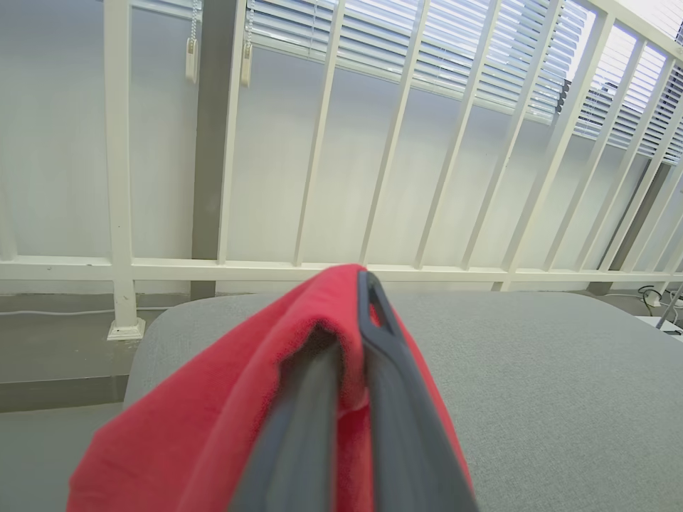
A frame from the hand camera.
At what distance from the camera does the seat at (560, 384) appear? 0.442 metres
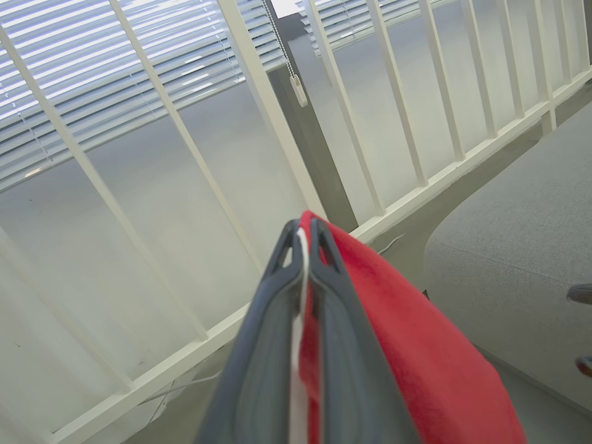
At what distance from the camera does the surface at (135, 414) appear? 0.821 metres
